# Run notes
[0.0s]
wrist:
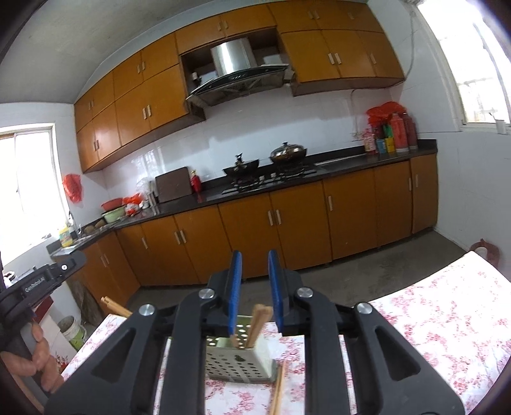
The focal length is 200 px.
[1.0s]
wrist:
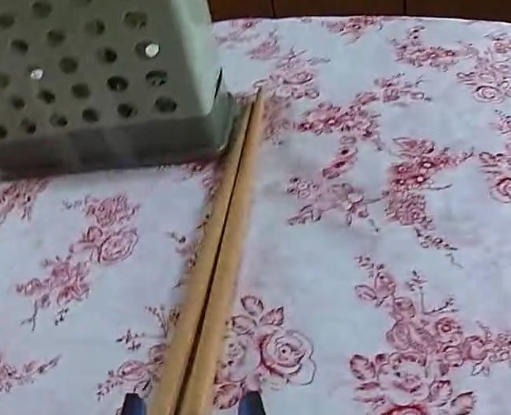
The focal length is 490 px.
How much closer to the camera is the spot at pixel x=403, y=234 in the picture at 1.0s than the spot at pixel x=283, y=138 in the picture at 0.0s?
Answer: 1.57m.
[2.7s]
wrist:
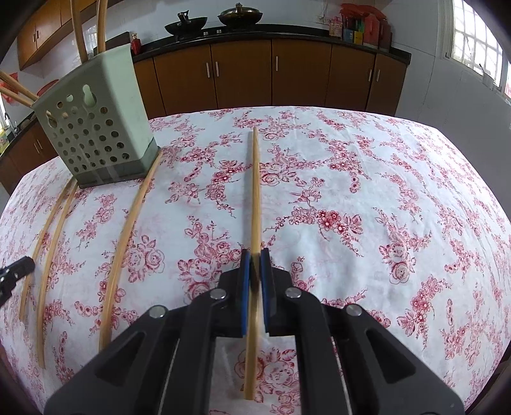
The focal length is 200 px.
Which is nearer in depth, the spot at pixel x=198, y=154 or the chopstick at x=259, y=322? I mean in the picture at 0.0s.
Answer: The chopstick at x=259, y=322.
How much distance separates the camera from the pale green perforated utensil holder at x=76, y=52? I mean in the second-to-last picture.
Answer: Around 0.18m.
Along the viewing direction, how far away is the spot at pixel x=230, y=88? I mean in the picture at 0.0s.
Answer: Around 1.39m.
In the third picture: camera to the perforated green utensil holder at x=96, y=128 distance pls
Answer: Around 0.13m.
